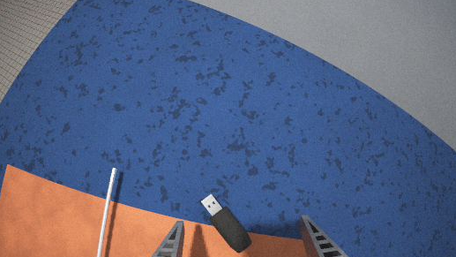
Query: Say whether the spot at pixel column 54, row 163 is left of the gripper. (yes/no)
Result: yes
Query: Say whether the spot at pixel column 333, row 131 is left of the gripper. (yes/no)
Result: no
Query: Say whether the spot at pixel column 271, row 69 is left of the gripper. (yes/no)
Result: no
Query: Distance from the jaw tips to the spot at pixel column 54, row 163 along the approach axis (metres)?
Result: 0.043 m or so.
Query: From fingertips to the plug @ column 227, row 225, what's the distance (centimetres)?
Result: 2.4 cm in a straight line.
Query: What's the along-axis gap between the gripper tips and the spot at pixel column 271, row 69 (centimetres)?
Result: Around 10.3 cm forward.
